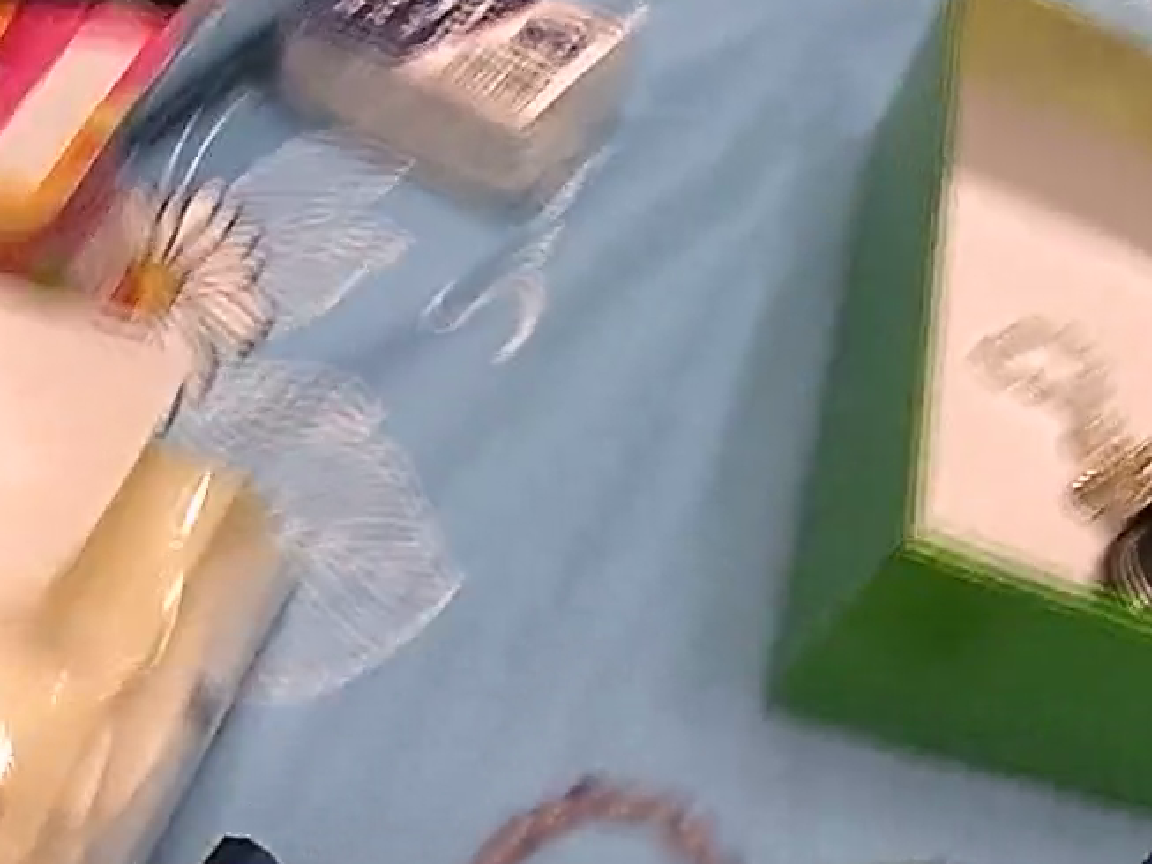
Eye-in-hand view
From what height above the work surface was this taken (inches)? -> 7.9
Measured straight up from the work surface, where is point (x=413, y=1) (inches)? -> 1.1
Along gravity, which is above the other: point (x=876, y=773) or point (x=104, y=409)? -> point (x=104, y=409)
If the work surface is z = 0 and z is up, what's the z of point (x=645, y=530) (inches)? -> 0.0
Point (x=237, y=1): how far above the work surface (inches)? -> 1.3
